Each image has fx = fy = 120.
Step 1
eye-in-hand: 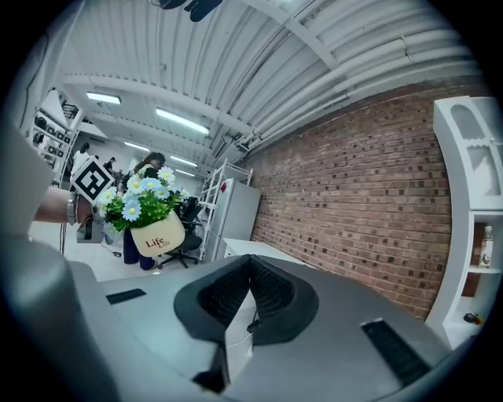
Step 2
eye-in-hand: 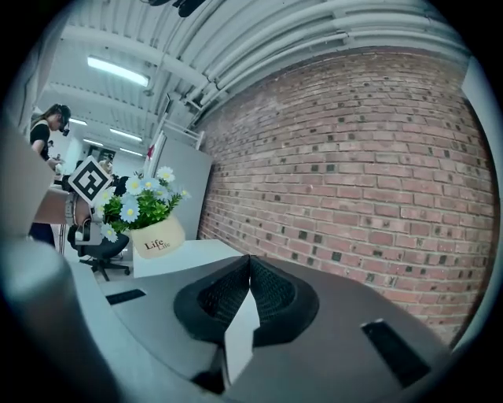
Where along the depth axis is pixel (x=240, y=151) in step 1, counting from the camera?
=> 9.4 feet
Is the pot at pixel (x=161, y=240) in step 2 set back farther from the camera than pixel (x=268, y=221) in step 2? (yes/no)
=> No
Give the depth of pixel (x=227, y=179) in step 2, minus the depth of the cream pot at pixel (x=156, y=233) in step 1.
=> 2.7 feet
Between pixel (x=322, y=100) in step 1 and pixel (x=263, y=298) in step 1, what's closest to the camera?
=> Pixel (x=263, y=298) in step 1
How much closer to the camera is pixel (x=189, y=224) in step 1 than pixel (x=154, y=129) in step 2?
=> 2.5 feet
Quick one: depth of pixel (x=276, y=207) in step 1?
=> 5.3 feet
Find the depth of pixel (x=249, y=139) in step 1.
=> 7.2 feet
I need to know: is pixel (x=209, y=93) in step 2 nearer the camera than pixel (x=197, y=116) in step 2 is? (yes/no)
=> Yes
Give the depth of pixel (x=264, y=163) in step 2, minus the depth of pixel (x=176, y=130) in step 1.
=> -7.0 feet
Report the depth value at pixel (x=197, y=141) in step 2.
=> 5.2 feet
